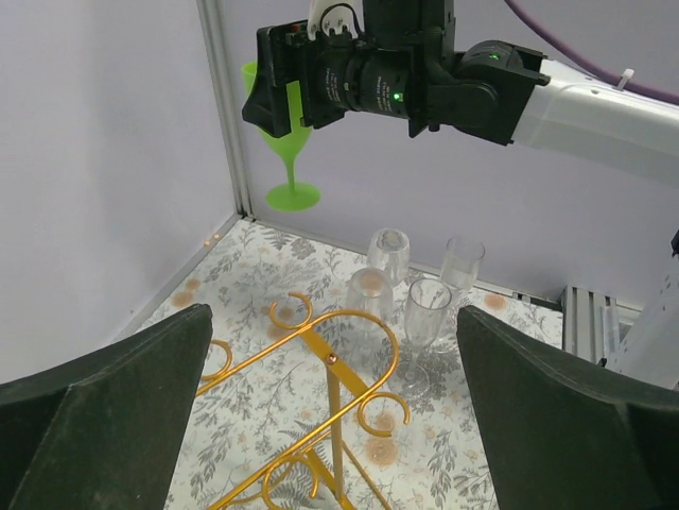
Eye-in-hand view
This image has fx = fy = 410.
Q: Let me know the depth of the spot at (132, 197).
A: 680 mm.
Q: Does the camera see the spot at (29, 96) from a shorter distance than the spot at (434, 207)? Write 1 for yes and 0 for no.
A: 1
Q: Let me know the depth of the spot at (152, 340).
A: 106 mm.
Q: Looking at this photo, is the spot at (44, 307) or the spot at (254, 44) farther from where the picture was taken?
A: The spot at (254, 44).
